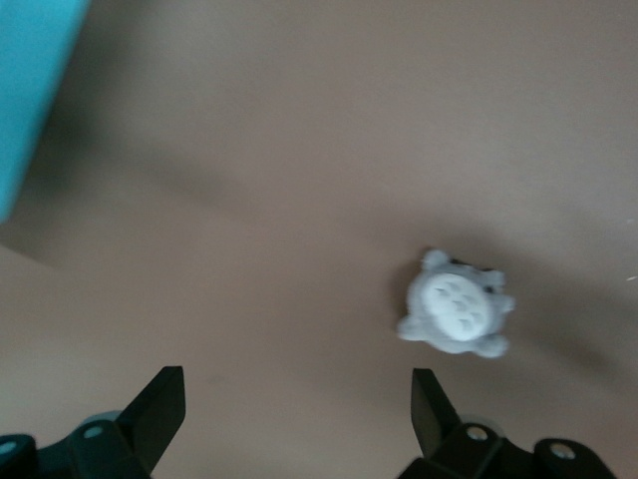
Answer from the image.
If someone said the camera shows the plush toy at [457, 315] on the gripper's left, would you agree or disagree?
Disagree
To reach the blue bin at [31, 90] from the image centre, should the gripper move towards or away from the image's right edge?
Away from
